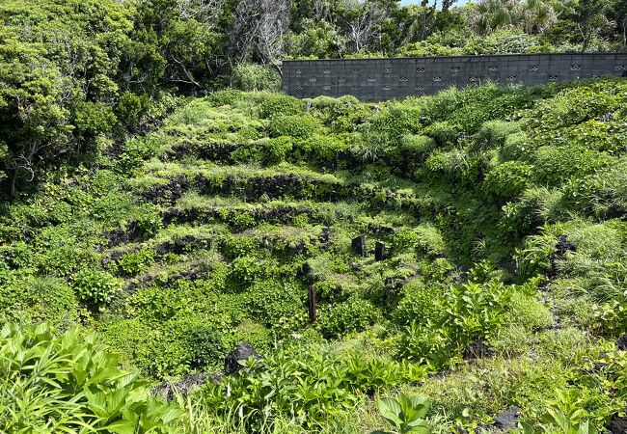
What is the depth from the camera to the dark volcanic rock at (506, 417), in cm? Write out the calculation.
Opposite edges: (494, 417), (518, 417)
Real size parallel to the image plane ≈ 18.5 cm
Apparent size = 518 − 494 = 24 px
Focal length ≈ 460 px
Depth = focal length × real size ÷ apparent size = 460 × 18.5 ÷ 24 = 354.6 cm
